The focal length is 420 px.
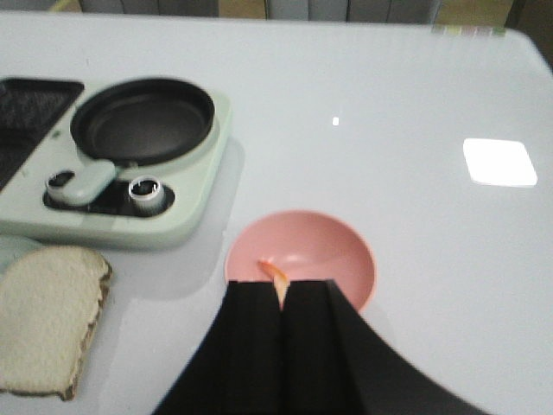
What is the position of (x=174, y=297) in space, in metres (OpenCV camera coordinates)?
(-0.100, 0.101, 0.428)

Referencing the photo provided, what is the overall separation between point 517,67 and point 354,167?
0.376 metres

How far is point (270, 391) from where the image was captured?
75 millimetres

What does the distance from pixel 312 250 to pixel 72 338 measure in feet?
0.756

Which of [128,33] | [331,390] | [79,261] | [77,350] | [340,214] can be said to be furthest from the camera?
[128,33]

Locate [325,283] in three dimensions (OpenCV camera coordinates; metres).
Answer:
(0.014, 0.023, 0.113)

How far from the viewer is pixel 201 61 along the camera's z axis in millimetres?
730

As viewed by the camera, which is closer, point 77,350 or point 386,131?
point 77,350

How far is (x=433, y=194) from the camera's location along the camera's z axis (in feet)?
1.697

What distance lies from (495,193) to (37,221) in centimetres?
50.9

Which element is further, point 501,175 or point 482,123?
point 482,123

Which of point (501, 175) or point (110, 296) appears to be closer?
point (110, 296)

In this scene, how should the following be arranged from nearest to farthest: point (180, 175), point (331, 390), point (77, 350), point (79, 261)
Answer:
point (331, 390) → point (77, 350) → point (79, 261) → point (180, 175)

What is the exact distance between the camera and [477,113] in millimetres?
621

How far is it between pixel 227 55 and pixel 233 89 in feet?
0.346

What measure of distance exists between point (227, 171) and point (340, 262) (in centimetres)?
20.3

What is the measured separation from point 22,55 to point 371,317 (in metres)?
0.730

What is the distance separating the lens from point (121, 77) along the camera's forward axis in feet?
2.288

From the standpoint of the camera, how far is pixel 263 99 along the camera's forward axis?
0.652 metres

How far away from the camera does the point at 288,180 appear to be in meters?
0.536

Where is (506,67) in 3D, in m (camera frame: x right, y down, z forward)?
(0.383, -0.214, 0.706)

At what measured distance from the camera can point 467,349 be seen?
1.277 ft

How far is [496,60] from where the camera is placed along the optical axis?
722 millimetres
